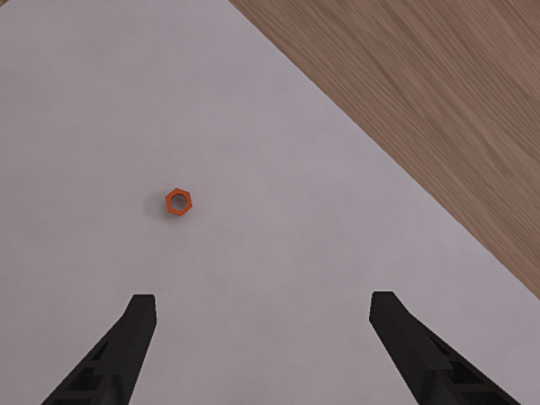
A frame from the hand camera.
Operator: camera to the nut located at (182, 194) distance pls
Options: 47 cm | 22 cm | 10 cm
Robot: 22 cm
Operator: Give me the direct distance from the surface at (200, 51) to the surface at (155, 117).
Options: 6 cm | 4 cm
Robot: 6 cm
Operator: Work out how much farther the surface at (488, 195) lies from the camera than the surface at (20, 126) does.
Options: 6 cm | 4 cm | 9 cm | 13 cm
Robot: 9 cm
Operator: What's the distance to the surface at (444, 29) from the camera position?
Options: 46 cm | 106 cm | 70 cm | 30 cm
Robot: 30 cm
